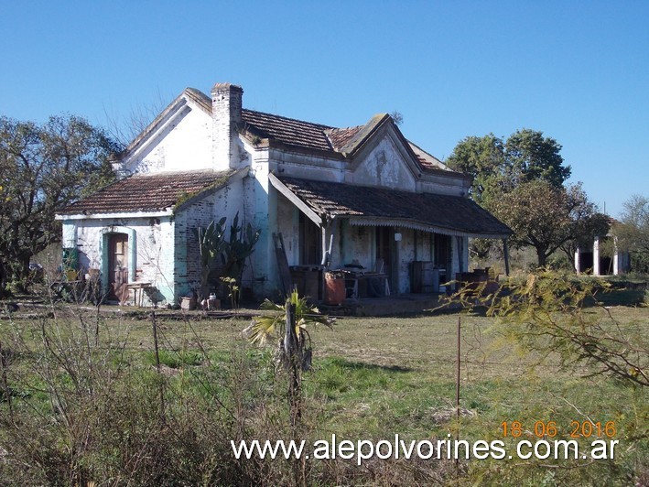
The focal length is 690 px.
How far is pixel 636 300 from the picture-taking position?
23679mm

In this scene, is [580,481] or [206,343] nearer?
[580,481]

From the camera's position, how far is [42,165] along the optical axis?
2363 cm

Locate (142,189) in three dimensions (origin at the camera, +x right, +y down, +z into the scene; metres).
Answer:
(-5.46, -1.60, 20.64)

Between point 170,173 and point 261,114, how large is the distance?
3.59 meters

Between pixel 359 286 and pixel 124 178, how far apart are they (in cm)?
846

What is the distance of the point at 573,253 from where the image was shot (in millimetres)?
43823

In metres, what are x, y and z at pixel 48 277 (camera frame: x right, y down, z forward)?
(-2.16, 0.27, 5.41)

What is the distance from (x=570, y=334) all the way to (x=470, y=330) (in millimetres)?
11011

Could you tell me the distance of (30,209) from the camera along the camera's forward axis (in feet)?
75.7

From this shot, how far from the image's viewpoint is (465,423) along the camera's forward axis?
4.74 meters

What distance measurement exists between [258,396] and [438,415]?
8.90 feet

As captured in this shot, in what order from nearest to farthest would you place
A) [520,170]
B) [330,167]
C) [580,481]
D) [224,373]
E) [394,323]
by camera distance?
1. [580,481]
2. [224,373]
3. [394,323]
4. [330,167]
5. [520,170]

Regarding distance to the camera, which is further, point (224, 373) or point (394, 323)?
point (394, 323)

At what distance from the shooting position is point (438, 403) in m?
7.78

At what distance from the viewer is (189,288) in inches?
728

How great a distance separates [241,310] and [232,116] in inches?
267

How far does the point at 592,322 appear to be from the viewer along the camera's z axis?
3944 millimetres

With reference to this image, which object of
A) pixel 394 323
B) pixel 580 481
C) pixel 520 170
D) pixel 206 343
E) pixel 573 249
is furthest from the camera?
pixel 520 170

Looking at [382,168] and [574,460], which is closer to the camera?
[574,460]

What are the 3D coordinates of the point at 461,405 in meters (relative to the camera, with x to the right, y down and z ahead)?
(1.51, 1.78, 7.59)

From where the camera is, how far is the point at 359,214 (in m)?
18.9

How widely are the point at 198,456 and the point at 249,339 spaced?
3012mm
